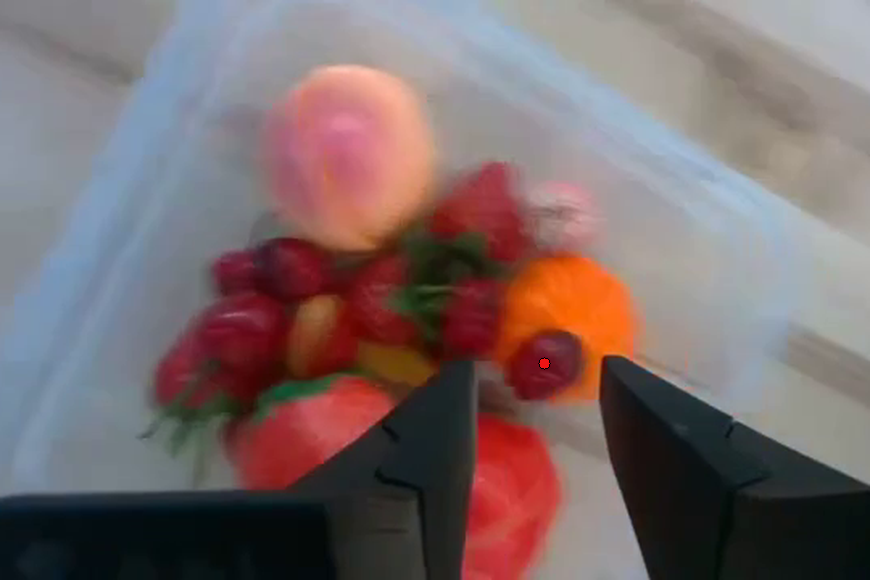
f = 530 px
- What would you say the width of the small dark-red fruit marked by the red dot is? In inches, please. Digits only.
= 1.1
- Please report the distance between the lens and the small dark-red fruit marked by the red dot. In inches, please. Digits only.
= 6.6
